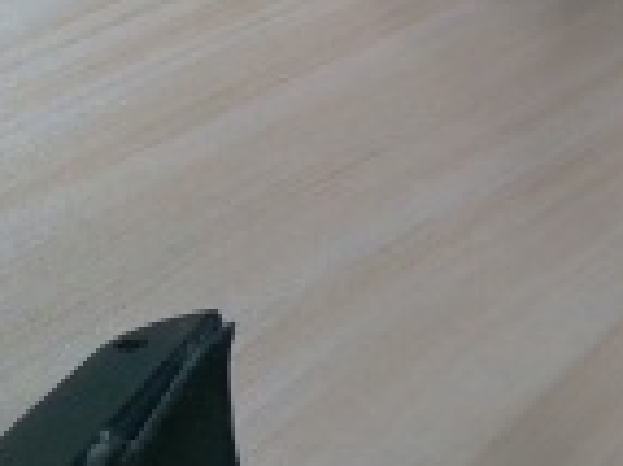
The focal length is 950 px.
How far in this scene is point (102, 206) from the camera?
171 millimetres

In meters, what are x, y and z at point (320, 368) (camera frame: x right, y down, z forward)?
(0.002, 0.022, 0.154)

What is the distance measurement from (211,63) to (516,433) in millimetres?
98

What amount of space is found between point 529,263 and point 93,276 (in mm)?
76

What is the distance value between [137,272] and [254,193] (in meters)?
0.027

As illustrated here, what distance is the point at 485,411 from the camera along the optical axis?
0.496 feet

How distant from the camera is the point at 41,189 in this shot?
172mm

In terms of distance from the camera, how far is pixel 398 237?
6.85 inches

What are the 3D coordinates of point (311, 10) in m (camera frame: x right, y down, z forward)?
(0.001, -0.048, 0.215)

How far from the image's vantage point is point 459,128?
19.6 cm

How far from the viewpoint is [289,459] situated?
14.2 centimetres

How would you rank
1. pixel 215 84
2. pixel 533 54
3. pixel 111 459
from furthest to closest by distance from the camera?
pixel 533 54 → pixel 215 84 → pixel 111 459

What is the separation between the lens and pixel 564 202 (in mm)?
186

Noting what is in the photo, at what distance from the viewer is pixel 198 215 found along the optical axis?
0.172 meters

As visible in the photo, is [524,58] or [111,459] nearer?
[111,459]

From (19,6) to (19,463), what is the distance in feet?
0.483

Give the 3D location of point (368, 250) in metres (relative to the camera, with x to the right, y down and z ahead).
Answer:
(0.011, 0.003, 0.171)

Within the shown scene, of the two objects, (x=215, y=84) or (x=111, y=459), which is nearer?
(x=111, y=459)

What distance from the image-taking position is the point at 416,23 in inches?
8.56

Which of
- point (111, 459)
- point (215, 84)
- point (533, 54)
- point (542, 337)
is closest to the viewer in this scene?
point (111, 459)

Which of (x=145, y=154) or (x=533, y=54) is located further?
(x=533, y=54)

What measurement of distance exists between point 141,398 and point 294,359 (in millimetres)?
74
